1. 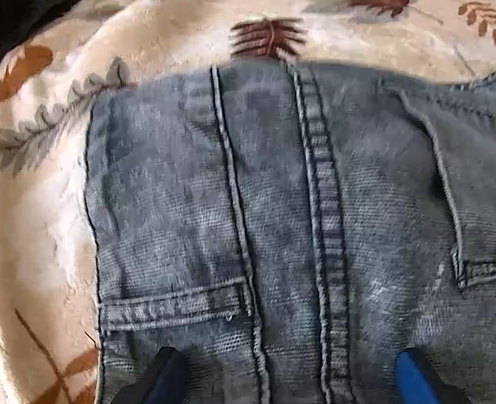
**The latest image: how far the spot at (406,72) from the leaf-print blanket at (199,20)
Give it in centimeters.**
18 centimeters

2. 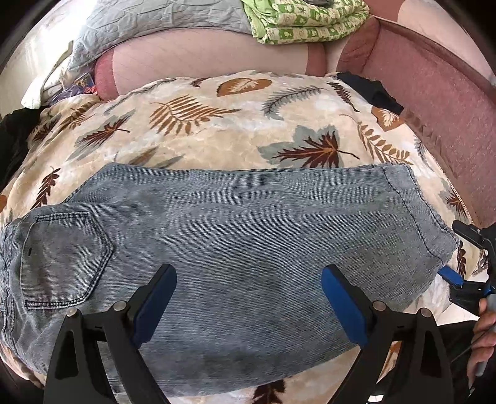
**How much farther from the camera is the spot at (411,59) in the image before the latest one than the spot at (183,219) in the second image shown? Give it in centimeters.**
7 centimeters

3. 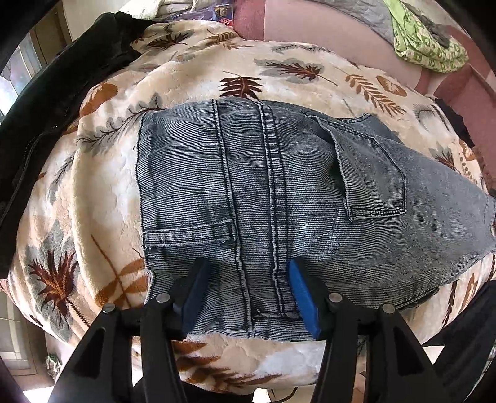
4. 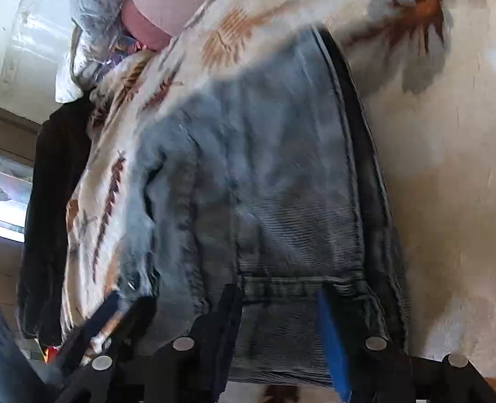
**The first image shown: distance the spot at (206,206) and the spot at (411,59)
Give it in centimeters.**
22 centimeters

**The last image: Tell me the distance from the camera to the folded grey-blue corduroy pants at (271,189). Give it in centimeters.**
14 centimeters

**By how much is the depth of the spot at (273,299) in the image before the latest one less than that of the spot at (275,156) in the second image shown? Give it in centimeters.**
12 centimeters

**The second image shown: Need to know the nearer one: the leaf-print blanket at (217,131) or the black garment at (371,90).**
The leaf-print blanket

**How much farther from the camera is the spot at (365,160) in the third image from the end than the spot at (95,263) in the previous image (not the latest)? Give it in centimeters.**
13 centimeters

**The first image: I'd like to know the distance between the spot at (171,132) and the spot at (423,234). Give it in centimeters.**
11 centimeters

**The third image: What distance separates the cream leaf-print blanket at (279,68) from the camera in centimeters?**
27 centimeters

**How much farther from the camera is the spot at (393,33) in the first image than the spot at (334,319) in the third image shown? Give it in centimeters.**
20 centimeters

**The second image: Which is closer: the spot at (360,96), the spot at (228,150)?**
The spot at (228,150)

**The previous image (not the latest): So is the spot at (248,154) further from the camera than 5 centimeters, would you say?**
Yes

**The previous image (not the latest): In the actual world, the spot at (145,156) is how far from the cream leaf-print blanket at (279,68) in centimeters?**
30 centimeters

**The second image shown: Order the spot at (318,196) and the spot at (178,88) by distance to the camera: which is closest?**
The spot at (318,196)

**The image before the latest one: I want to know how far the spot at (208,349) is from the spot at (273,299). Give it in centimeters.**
6 centimeters

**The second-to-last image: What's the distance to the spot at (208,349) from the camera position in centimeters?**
11 centimeters

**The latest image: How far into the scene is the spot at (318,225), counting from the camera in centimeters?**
12 centimeters

